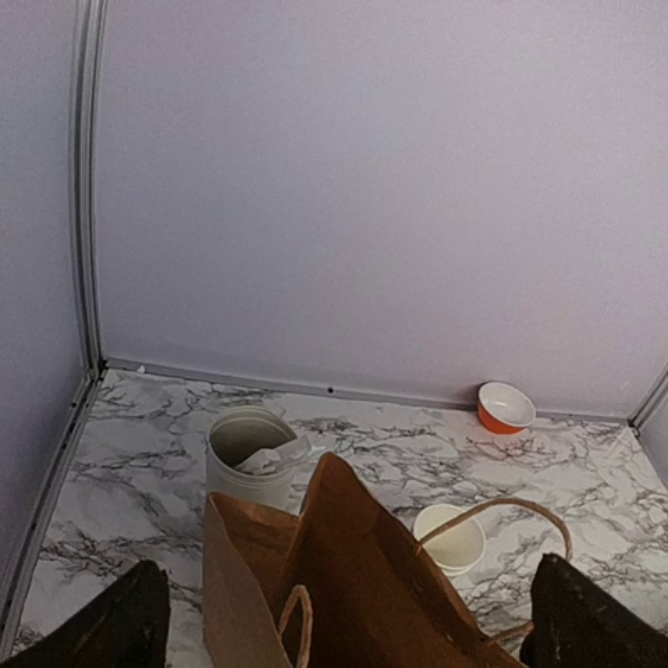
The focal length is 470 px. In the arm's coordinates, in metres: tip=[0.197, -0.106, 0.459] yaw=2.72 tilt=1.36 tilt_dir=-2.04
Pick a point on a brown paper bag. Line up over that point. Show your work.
Brown paper bag: at (386, 606)
Spot straight below the gripper: below the picture
Gap right in the picture ≈ 0.080 m
Gap up in the picture ≈ 0.086 m
Picture right, in the arm's axes = (cos(yaw), sin(yaw)) = (cos(2.72), sin(2.72)) = (-0.912, 0.409)
Picture up, in the arm's axes = (-sin(yaw), cos(yaw)) = (-0.409, -0.912)
Move = gap right * picture right + gap up * picture up = 0.080 * (-0.912, 0.409) + 0.086 * (-0.409, -0.912) = (-0.108, -0.046) m
New position = tip + move = (0.197, -0.106) + (-0.108, -0.046) = (0.089, -0.152) m
Distance to move = sqrt((-0.108)^2 + (-0.046)^2) = 0.117 m
Lined up to begin with (within 0.02 m)? 0.117 >= 0.02, so no
